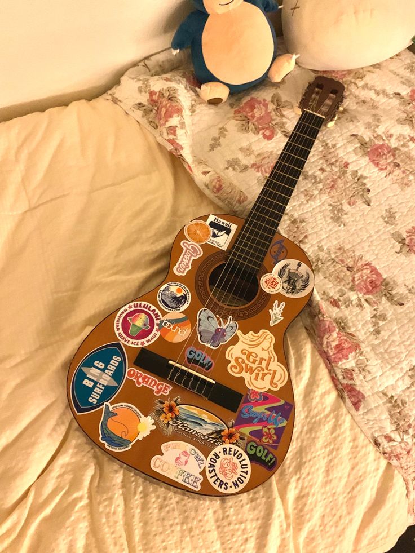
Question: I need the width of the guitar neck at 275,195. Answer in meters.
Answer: Best guess: 0.063 meters.

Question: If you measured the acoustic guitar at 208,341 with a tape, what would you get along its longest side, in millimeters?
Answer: Maybe 832 millimeters.

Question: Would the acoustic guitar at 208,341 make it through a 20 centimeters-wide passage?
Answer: No.

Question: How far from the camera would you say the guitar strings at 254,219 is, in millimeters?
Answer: I'd estimate 1224 millimeters.

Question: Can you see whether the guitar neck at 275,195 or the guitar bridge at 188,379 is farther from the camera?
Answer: The guitar neck is more distant.

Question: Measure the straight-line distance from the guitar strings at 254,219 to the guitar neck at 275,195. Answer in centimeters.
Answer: That's roughly 7.6 centimeters.

